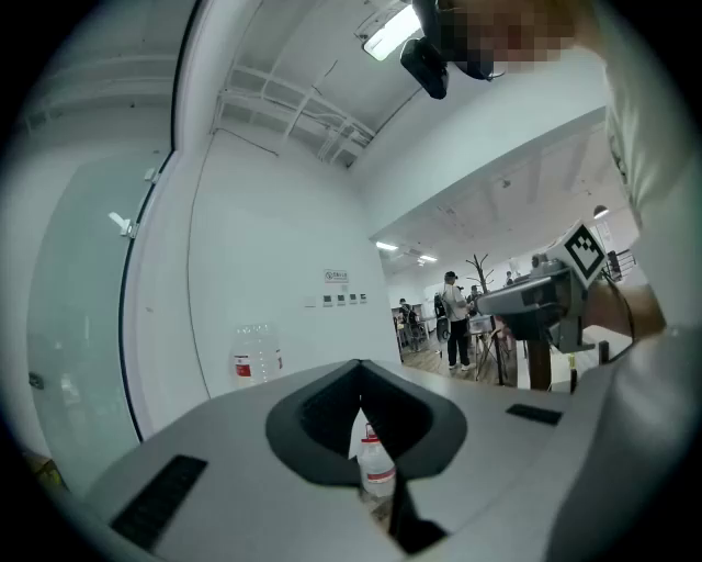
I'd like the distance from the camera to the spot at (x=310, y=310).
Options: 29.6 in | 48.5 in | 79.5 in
48.5 in
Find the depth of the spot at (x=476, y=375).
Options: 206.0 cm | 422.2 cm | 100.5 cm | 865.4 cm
206.0 cm
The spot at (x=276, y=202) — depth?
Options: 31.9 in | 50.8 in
50.8 in
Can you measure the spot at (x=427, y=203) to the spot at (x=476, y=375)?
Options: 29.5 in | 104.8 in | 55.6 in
104.8 in
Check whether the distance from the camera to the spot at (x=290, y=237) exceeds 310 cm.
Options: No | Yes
No
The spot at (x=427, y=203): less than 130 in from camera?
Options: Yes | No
Yes
